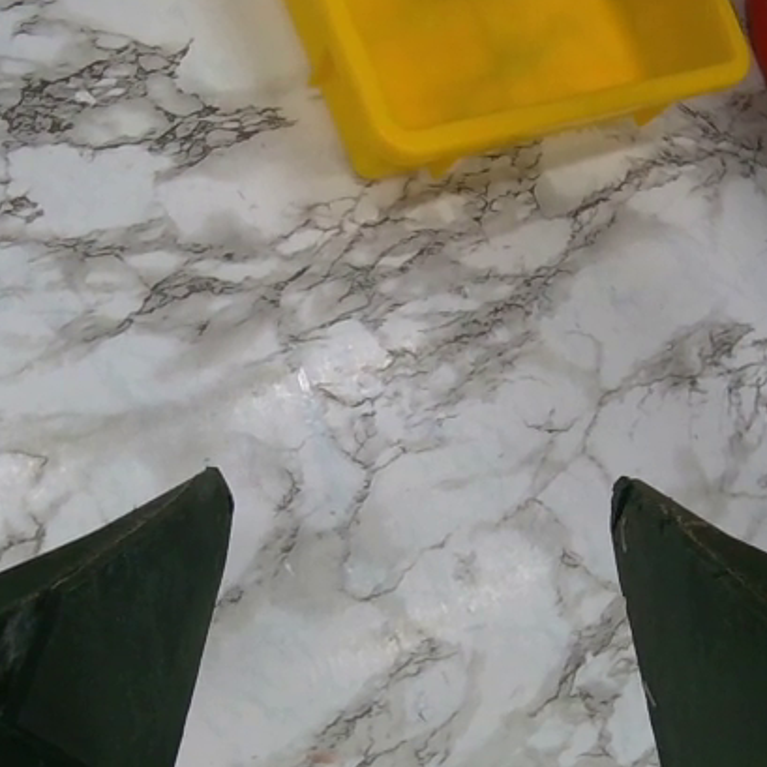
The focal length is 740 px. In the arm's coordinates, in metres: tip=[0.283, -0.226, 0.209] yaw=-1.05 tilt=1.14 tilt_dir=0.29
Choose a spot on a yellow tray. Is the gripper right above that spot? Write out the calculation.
Yellow tray: at (449, 49)
Spot straight below the gripper: (239, 531)
Offset right in the picture ~ 0.096 m
Offset up in the picture ~ 0.262 m
Picture right, in the arm's axes = (cos(yaw), sin(yaw)) = (cos(-1.05), sin(-1.05)) = (0.498, -0.867)
Picture up, in the arm's axes = (-sin(yaw), cos(yaw)) = (0.867, 0.498)
Move = offset right * picture right + offset up * picture up = 0.096 * (0.498, -0.867) + 0.262 * (0.867, 0.498) = (0.275, 0.047) m
Target = tip + move = (0.283, -0.226) + (0.275, 0.047) = (0.558, -0.179) m
Distance to move = sqrt(0.275**2 + 0.047**2) = 0.279 m
Lined up (within 0.02 m)? 0.279 >= 0.02, so no
